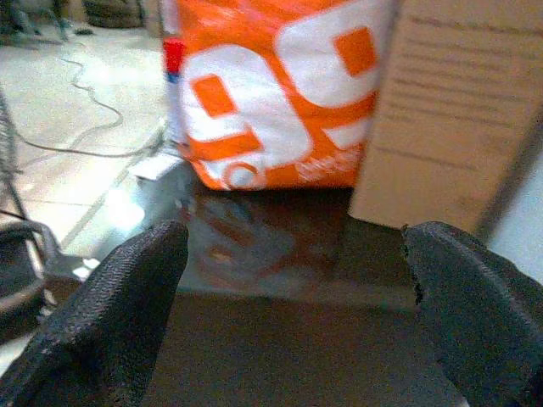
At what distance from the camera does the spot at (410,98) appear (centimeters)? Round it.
The camera is 40 cm from the spot at (410,98).
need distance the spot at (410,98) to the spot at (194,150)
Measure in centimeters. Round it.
It comes to 31 cm.
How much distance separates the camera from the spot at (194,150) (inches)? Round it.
Roughly 21 in from the viewpoint.
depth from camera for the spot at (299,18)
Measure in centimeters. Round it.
The depth is 40 cm.
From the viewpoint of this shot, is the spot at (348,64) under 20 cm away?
Nope.
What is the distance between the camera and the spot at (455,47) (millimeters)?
About 357 mm from the camera.
